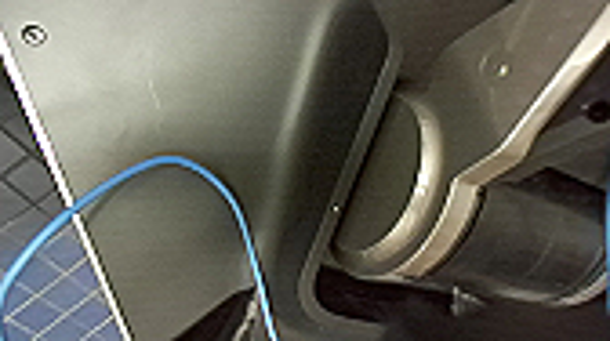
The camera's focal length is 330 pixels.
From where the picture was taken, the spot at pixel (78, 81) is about 6.7 inches away.
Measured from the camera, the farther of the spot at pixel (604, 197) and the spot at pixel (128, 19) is the spot at pixel (604, 197).
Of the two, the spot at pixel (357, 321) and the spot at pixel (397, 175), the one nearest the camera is the spot at pixel (397, 175).
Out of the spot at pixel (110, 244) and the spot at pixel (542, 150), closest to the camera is the spot at pixel (542, 150).
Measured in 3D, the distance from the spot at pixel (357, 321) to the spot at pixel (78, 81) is 9.0 inches.
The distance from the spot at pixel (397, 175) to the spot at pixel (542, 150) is 2.5 inches.
